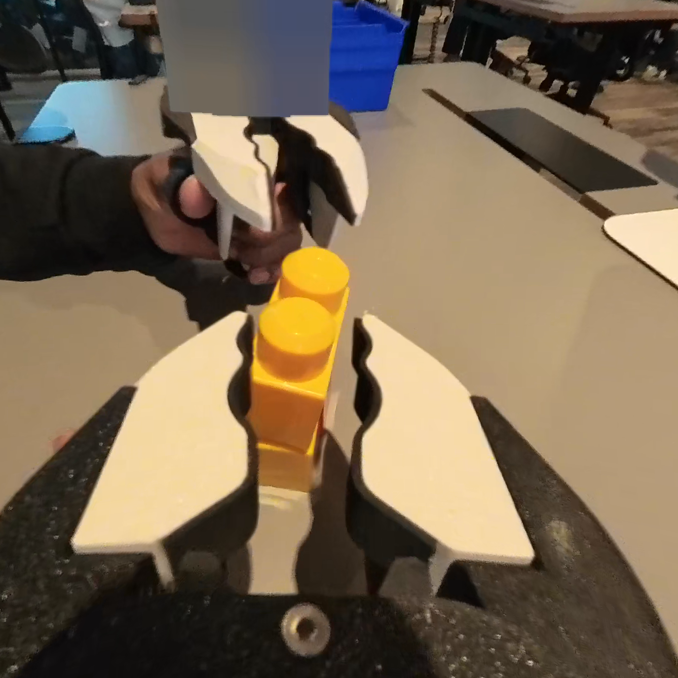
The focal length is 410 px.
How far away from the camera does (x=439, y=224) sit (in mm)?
386

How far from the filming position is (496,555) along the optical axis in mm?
63

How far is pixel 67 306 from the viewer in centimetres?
27.6

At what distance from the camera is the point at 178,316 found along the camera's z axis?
27.8cm

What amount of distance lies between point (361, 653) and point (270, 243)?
0.749 feet

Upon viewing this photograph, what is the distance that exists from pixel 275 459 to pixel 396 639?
0.14 metres

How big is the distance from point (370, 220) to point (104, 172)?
223 millimetres

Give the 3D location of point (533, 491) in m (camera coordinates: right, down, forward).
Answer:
(0.032, 0.026, 0.073)

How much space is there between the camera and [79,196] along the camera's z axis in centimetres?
27.7

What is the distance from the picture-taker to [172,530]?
6.0cm

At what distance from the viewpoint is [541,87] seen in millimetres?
2807

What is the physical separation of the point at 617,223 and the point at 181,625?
1.511 ft

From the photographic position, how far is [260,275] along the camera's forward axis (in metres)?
0.27

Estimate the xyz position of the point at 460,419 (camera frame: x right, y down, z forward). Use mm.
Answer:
(24, 17, 87)

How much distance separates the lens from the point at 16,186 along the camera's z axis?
0.27m

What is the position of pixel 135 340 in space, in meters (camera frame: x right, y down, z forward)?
(-0.137, 0.001, 0.259)

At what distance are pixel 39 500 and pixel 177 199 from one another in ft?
0.62
